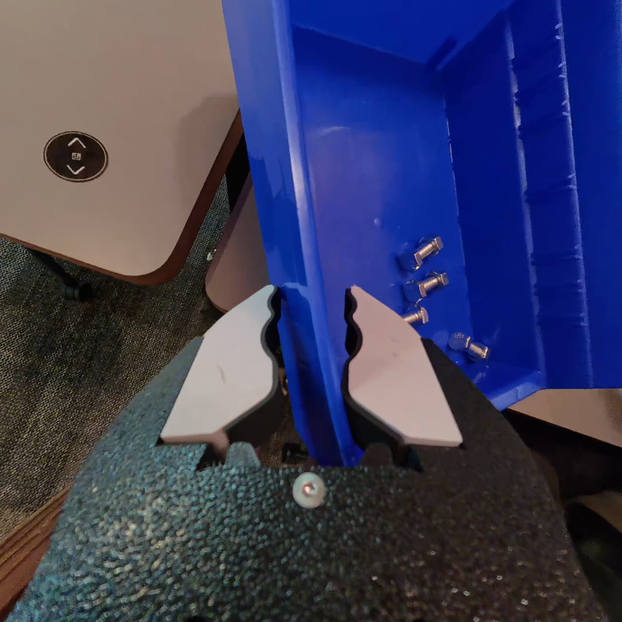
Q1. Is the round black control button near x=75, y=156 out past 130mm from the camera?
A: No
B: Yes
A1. B

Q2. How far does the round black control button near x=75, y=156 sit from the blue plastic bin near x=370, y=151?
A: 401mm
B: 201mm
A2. B

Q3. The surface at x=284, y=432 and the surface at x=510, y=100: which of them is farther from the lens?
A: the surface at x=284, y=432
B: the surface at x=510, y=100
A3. A

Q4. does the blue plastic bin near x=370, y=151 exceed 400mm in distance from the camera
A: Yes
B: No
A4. B

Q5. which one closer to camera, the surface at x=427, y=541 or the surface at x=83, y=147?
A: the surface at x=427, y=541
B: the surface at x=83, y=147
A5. A

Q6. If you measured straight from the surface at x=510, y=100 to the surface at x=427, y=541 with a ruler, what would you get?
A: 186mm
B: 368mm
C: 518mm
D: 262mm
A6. D

